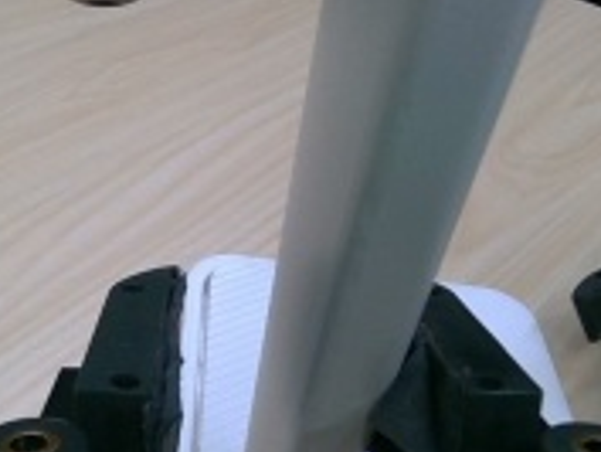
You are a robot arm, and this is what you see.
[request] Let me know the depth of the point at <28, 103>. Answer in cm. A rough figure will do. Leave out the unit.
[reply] 34
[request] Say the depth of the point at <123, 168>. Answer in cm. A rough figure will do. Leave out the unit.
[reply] 31
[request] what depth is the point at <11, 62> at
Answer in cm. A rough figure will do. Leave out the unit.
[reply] 37
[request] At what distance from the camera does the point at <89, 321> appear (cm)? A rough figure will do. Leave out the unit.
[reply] 24
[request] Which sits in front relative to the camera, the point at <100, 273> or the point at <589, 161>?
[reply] point at <100, 273>
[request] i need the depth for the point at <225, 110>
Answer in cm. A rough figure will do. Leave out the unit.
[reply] 36
